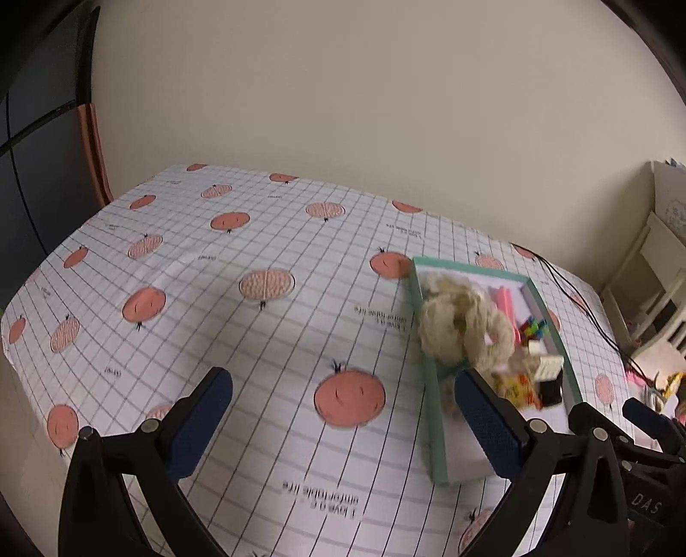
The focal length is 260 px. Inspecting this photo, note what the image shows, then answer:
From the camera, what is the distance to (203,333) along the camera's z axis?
0.270m

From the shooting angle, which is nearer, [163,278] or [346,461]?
[346,461]

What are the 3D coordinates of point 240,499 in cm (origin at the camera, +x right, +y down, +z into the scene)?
(-8.5, 17.4, 16.1)

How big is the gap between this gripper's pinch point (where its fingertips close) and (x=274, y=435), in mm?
135

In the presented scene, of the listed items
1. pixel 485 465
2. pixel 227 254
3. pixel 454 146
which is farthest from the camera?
pixel 454 146

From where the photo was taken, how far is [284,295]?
0.324 m

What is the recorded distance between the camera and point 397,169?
0.542 m

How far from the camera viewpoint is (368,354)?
0.280m

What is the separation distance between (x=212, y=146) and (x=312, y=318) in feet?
2.305

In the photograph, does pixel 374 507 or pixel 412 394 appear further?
pixel 412 394

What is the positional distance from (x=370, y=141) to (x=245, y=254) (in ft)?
1.265

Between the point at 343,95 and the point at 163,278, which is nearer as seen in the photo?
the point at 163,278

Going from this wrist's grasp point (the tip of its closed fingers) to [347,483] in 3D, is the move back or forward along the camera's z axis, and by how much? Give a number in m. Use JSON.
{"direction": "forward", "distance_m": 0.055}

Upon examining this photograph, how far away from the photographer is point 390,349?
0.943ft

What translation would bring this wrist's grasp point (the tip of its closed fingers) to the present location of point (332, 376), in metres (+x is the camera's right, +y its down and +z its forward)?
(-0.009, 0.048, 0.127)

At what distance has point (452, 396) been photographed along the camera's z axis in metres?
0.244

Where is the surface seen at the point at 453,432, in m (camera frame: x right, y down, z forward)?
(0.113, 0.139, 0.221)

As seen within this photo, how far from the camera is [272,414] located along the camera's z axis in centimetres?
22.2

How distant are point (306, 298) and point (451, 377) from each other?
0.195 meters

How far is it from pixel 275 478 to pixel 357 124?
2.094ft

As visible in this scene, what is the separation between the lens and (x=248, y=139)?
60.5cm

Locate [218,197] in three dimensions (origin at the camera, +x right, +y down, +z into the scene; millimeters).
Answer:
(-258, -205, 485)

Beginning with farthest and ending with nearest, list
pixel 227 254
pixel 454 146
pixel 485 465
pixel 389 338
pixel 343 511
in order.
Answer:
1. pixel 454 146
2. pixel 227 254
3. pixel 389 338
4. pixel 485 465
5. pixel 343 511

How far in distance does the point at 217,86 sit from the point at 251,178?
13.84 inches

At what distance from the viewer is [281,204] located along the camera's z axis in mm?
479

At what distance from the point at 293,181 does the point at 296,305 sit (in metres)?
0.366

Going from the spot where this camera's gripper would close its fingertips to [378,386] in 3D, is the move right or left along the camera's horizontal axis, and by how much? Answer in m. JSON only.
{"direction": "right", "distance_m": 0.038}
